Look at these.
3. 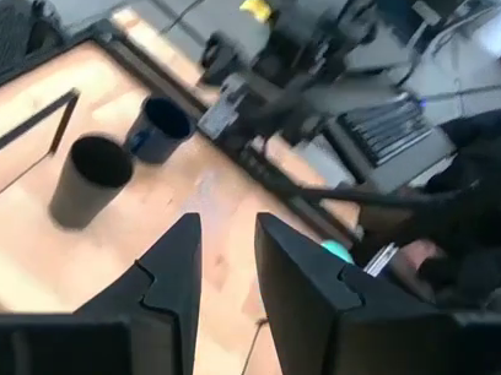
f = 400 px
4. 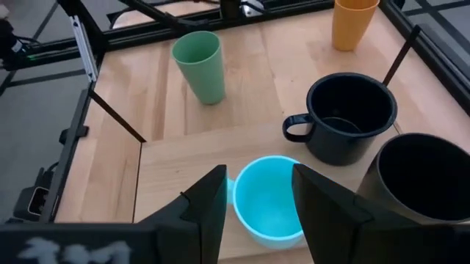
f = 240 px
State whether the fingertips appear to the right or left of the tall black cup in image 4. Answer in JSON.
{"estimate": "left"}
